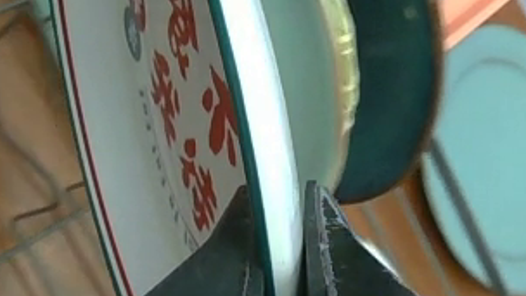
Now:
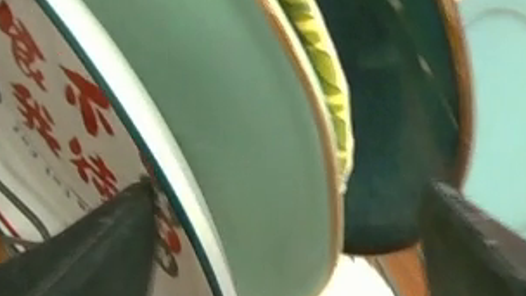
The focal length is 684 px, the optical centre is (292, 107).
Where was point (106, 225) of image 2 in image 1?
on the gripper
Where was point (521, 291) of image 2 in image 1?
on the gripper
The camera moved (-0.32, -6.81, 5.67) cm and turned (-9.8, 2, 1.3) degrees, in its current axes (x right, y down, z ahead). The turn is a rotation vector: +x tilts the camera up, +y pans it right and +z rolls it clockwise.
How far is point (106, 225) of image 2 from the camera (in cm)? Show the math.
In image 1: it moves with the camera, so can't triangulate
Estimated depth ≈ 11.0 cm
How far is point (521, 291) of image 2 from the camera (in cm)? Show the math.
In image 1: it moves with the camera, so can't triangulate
Estimated depth ≈ 8.4 cm
